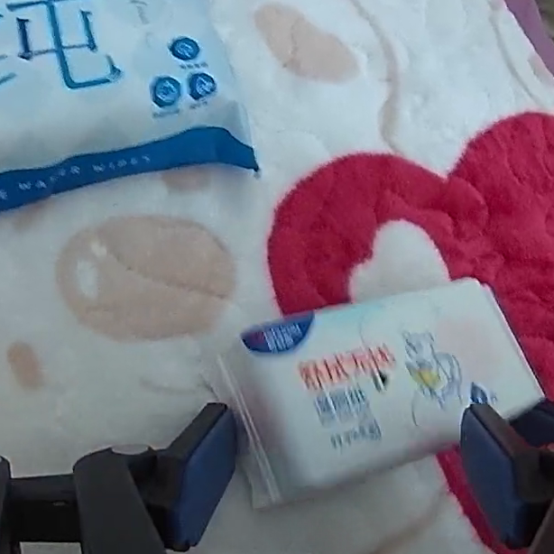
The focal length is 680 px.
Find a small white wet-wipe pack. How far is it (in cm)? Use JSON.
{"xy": [338, 394], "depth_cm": 15.8}
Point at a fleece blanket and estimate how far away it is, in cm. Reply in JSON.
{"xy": [424, 145], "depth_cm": 22.8}
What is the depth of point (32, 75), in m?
0.137
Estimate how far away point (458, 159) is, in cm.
23.4
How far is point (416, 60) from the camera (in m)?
0.238
